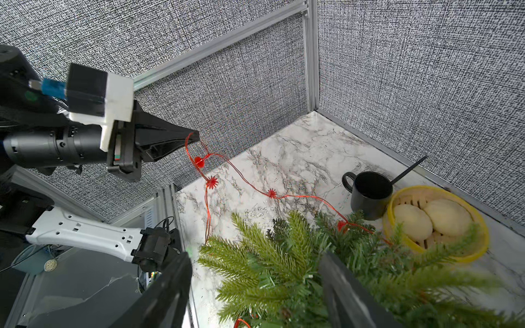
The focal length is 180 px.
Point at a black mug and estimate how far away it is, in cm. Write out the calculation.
Location: (372, 189)
Opposite edges: (366, 171), (369, 219)
Size in the image = sqrt((369 - 366)^2 + (219 - 171)^2) = 48 px
Physical size: about 11.9 cm
Distance = focal length * physical size / size in the image = 180 * 11.9 / 48 = 44.6 cm
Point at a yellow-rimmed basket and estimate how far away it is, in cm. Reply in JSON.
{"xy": [416, 195], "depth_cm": 45.2}
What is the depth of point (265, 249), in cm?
21.2
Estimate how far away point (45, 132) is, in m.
0.207
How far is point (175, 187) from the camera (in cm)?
81.6
